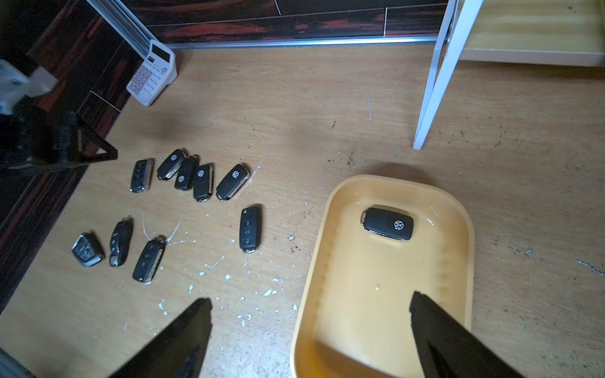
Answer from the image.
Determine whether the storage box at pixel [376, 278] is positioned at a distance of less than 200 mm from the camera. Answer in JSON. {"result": false}
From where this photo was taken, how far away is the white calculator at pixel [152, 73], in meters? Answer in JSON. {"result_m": 0.565}
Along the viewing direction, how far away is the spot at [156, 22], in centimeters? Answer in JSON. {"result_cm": 59.5}
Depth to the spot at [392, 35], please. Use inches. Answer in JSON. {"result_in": 17.5}
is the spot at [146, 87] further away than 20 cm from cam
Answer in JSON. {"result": true}
